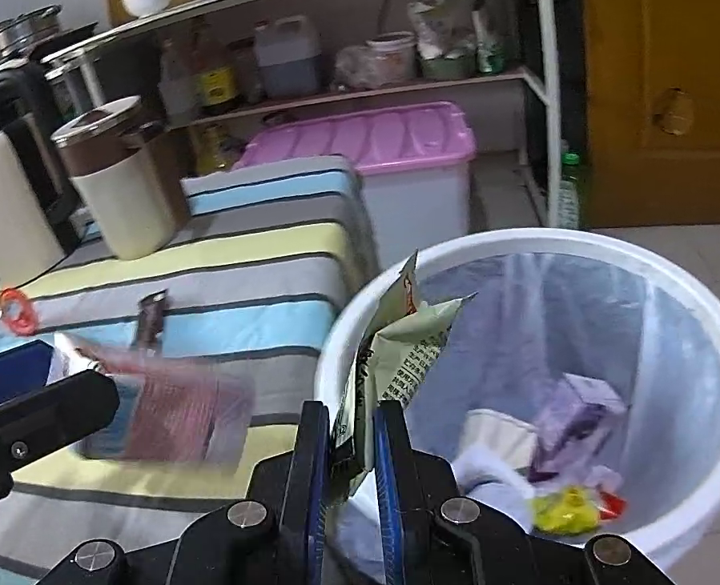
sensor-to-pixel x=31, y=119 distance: 416 millimeters.
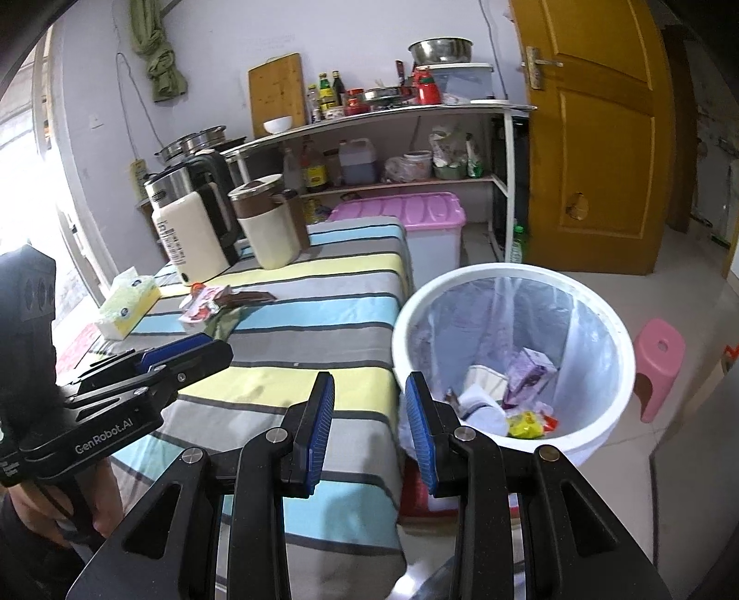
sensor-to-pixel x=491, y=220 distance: 1330 millimeters.
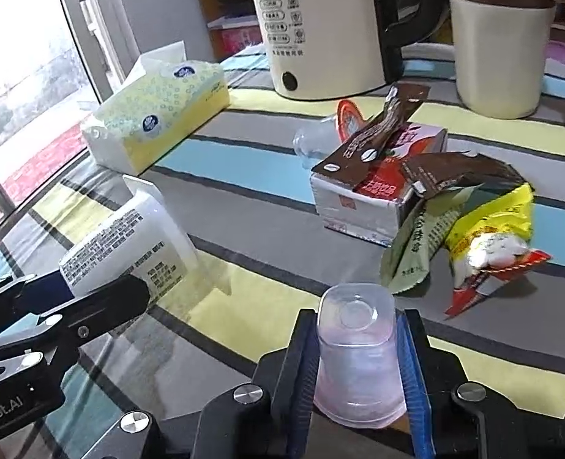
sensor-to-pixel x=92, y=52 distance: 1136 millimeters.
